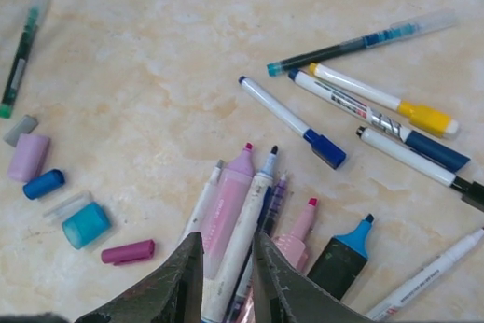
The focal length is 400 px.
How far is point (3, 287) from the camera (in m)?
0.330
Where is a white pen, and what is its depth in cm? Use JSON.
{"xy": [415, 285], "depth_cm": 25.6}
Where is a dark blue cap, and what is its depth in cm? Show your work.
Pixel: (327, 151)
Edge pixels: (305, 132), (342, 163)
Apparent size = sqrt((342 - 305)^2 + (163 - 132)^2) = 48 px
Actual size: about 3.4 cm
Distance from the camera = focal length * actual size / apparent size = 400 * 3.4 / 48 = 28.3 cm
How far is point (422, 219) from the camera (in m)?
0.271
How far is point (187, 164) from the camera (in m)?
0.320
